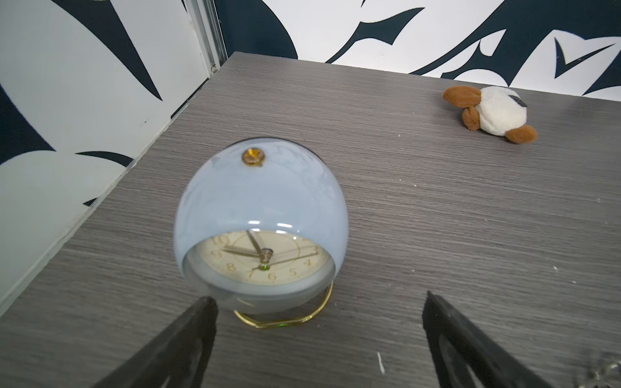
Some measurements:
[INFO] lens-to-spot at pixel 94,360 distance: 13 cm.
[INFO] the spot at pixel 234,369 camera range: 13 cm.
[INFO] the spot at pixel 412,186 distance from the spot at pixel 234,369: 20 cm.
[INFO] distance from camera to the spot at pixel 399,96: 32 cm.
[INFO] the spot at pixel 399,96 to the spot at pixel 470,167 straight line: 14 cm.
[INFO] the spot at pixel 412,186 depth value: 22 cm.
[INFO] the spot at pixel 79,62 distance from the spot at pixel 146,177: 14 cm.
